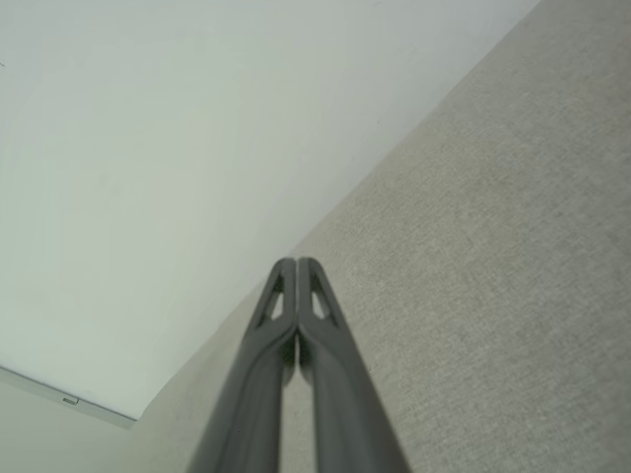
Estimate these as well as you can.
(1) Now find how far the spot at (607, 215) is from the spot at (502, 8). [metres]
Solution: 0.472 m
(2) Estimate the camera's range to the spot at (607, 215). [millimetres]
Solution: 190 mm
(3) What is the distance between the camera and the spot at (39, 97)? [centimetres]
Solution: 57.0 cm
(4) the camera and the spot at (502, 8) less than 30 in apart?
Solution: yes
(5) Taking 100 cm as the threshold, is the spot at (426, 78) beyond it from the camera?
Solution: no
